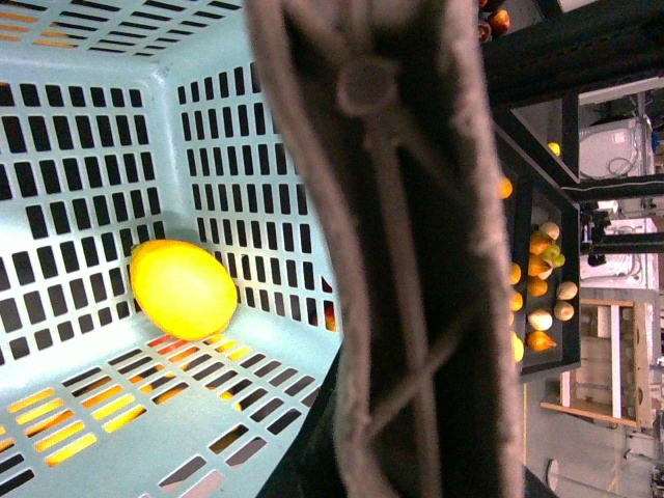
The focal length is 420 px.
**Question:** From the camera's point of view, is the lemon located at [184, 289] more than 30 inches away? Answer yes or no.
**Answer:** No

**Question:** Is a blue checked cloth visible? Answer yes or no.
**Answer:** No

**Question:** From the camera, how far is pixel [110, 406]? Tell me briefly.
**Answer:** Approximately 10 inches.

**Question:** how far between pixel [47, 104] and pixel [145, 100]
Tell me briefly.
**Answer:** Roughly 3 inches in a straight line.

